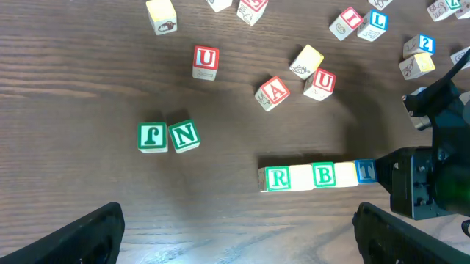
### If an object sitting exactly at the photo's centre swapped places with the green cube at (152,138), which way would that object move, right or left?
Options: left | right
left

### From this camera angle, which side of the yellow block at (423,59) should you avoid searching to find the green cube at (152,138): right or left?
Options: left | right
right

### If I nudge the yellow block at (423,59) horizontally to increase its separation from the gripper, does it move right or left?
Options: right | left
right

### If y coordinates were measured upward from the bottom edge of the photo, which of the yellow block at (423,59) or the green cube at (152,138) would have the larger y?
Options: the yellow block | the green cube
the yellow block

